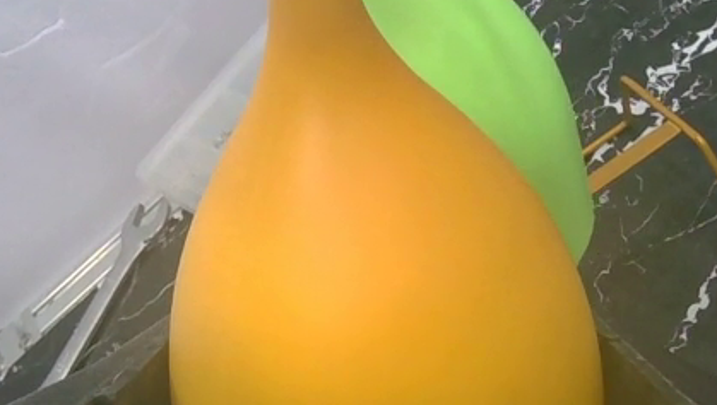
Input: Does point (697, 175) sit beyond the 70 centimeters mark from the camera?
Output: No
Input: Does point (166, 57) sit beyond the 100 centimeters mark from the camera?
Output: No
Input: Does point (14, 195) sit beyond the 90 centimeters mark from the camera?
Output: No
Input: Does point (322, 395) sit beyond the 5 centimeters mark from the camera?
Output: Yes
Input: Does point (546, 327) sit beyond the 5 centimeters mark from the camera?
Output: Yes
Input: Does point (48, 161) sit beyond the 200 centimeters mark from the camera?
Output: No
